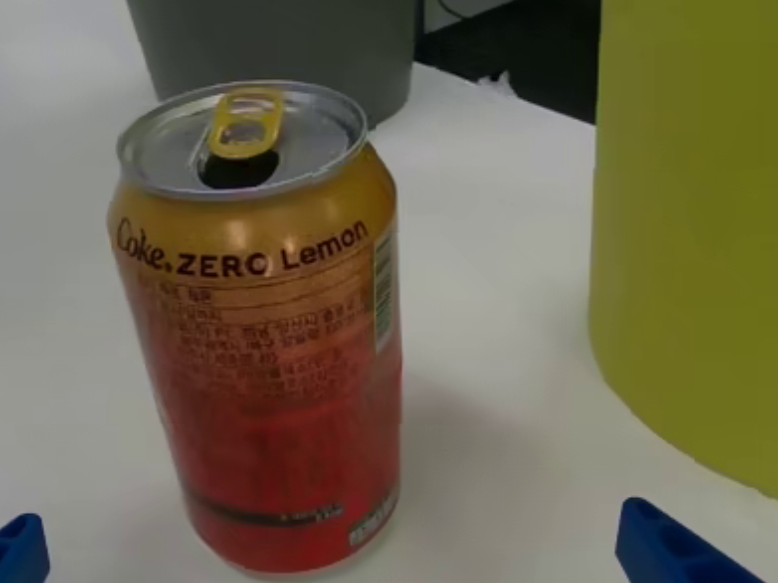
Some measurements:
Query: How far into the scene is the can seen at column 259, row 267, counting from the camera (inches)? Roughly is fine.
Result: 6 in
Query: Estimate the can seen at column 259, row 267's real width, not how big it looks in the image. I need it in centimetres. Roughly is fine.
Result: 6 cm
